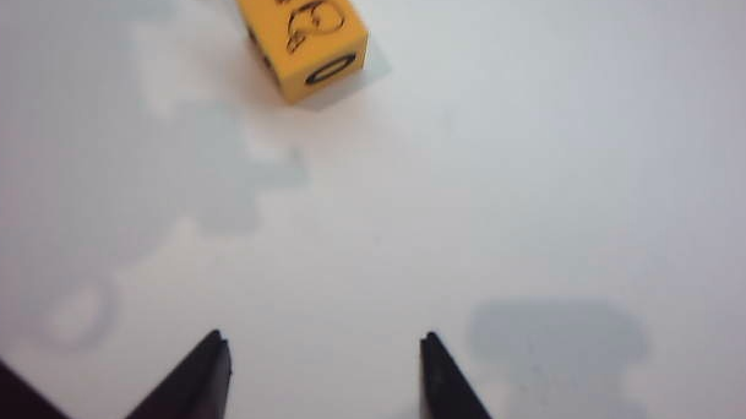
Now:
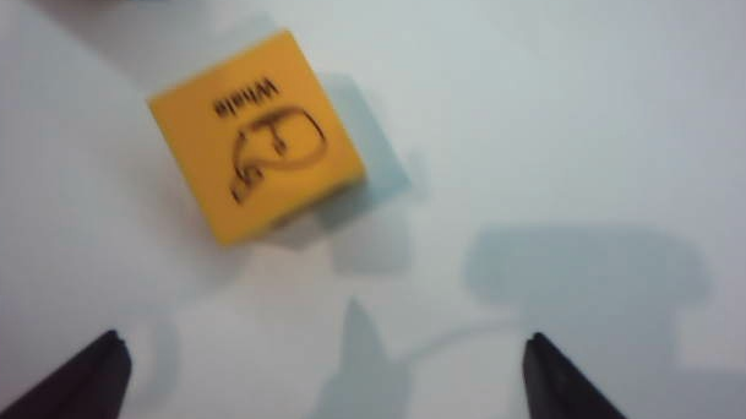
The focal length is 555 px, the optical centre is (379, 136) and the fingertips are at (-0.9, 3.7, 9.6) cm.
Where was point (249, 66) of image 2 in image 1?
out of view
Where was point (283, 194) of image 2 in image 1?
[317, 49]
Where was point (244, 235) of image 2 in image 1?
[293, 74]
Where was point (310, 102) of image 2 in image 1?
out of view
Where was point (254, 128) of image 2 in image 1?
[301, 10]
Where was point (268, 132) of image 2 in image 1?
[309, 13]
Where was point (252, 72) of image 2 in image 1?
out of view
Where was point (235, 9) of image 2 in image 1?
out of view
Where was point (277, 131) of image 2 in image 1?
[314, 12]
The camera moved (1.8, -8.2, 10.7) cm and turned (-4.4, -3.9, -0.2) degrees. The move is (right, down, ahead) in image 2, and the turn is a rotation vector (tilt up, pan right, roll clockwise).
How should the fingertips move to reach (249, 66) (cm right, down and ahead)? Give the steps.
Match in image 1: out of view, so can't triangulate
Depth: about 17.4 cm
Right of the camera = (x - centre x) * depth / focal length = (249 - 379) * 17.4 / 555 = -4.1 cm
Down from the camera = (y - centre y) * depth / focal length = (66 - 136) * 17.4 / 555 = -2.2 cm
Offset = (right, down, depth) - fingertips = (-4.1, -2.2, 17.4) - (-0.9, 3.7, 9.6) = (-3.2, -5.9, 7.8) cm
Between the fingers? no
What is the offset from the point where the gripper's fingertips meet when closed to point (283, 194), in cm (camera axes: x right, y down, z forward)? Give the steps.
Match in image 1: (317, 49)
Lens distortion: small
Corrected for the turn = (317, 49) rotated by (4.4, 3.9, 0.2) degrees = (355, 5)
Disparity in y = 5 - 194 = -189 px
Pixels from centre = 5 - 136 = -131 px
Depth = (focal length * move down - pixels from centre * move ahead) / disparity = (555 * (-8.2) - (-131) * 10.7) / (-189) = (-4551 - (-1401.7)) / (-189) = -3149.3 / (-189) = 16.7 cm
Right of the camera = (x - centre x) * depth / focal length = (283 - 379) * 16.7 / 555 = -2.9 cm
Down from the camera = (y - centre y) * depth / focal length = (194 - 136) * 16.7 / 555 = 1.7 cm
Offset = (right, down, depth) - fingertips = (-2.9, 1.7, 16.7) - (-0.9, 3.7, 9.6) = (-2.0, -2.0, 7.1) cm
Between the fingers? no
